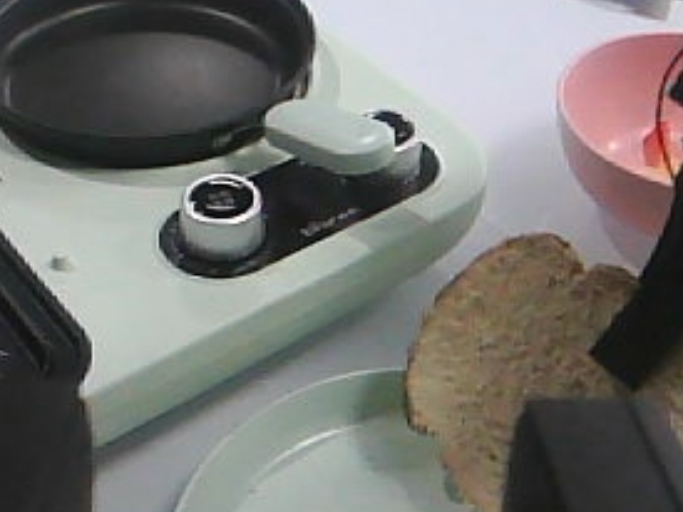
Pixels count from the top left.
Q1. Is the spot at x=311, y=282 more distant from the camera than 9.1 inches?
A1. Yes

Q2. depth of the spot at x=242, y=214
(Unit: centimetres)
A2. 48.2 centimetres

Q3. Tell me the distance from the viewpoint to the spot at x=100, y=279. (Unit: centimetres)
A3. 47.9 centimetres

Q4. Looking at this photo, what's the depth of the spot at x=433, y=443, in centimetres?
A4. 49.5 centimetres

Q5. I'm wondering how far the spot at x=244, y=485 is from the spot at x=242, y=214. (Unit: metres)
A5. 0.105 metres

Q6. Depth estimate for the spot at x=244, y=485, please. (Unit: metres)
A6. 0.472 metres

